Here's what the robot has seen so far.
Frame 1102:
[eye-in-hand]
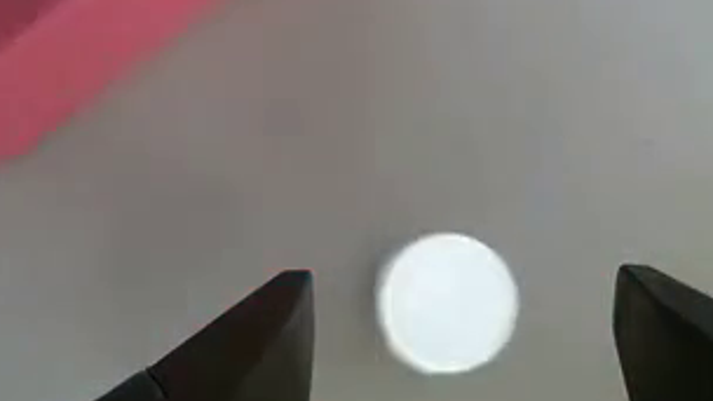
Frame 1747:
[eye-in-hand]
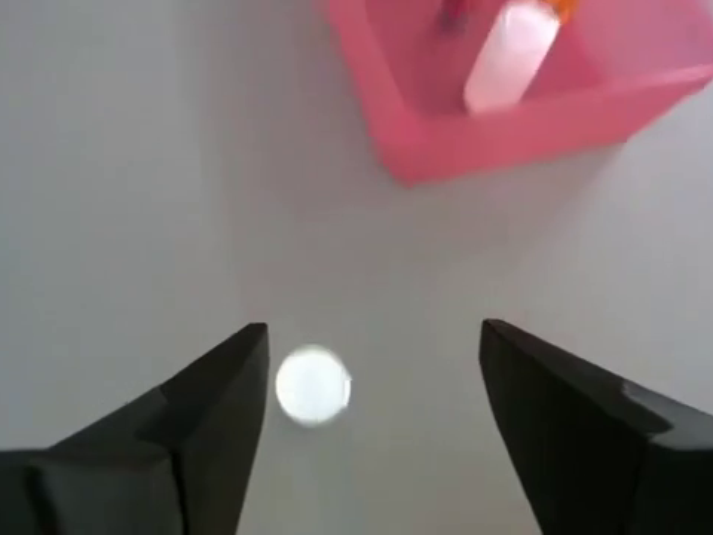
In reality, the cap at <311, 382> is 2.8 centimetres wide.
